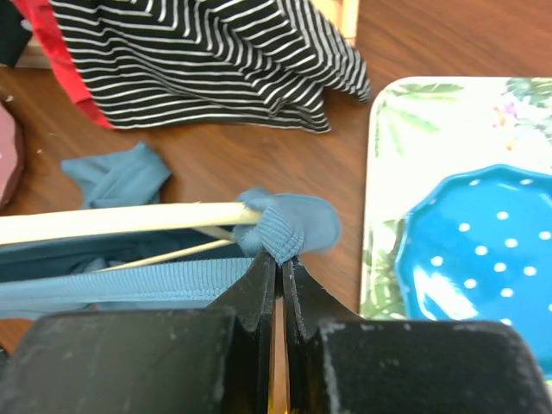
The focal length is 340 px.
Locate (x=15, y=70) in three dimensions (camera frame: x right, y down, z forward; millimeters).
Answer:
(-349, -185, 437)

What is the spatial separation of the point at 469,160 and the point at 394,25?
0.573 ft

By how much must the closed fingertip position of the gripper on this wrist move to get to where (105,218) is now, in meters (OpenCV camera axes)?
(-0.080, -0.015, 0.005)

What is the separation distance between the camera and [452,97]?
0.356 metres

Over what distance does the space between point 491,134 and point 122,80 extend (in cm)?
37.6

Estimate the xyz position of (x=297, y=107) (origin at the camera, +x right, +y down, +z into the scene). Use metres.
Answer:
(0.015, -0.105, 0.339)

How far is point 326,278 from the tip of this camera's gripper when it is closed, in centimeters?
21.7

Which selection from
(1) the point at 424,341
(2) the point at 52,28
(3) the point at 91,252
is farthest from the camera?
(2) the point at 52,28

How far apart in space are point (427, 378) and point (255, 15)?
264mm

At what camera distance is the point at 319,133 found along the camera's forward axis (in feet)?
1.199

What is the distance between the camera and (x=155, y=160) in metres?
0.373

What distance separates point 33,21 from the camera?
0.306m

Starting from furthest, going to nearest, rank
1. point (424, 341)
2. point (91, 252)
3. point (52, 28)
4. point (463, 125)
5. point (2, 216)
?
point (2, 216) > point (463, 125) > point (52, 28) > point (91, 252) > point (424, 341)

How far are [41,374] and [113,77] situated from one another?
0.353 meters

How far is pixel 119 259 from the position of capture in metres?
0.283

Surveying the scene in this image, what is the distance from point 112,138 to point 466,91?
0.403 metres

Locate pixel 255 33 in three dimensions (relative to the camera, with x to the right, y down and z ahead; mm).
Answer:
(-20, -135, 254)

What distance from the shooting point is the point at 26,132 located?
1.390ft

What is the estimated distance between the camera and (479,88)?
13.77 inches

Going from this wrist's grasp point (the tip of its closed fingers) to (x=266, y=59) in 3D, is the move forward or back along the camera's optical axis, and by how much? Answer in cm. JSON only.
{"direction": "forward", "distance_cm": 13.7}

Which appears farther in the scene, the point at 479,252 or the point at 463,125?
the point at 463,125

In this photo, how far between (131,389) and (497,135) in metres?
0.404

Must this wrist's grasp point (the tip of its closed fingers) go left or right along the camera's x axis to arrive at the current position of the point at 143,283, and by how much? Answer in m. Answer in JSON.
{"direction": "left", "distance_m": 0.064}

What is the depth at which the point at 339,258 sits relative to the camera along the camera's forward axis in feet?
1.169

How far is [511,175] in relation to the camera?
1.042 ft

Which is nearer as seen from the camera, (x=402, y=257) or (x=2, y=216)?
(x=402, y=257)

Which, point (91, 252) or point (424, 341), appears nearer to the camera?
point (424, 341)
